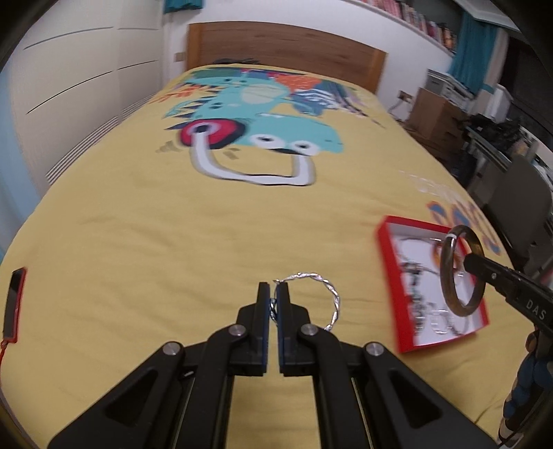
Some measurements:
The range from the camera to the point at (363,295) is 251 millimeters.
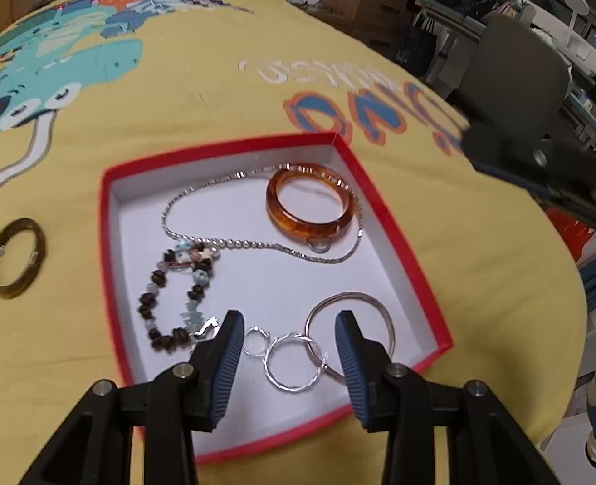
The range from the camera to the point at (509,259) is 271 millimeters.
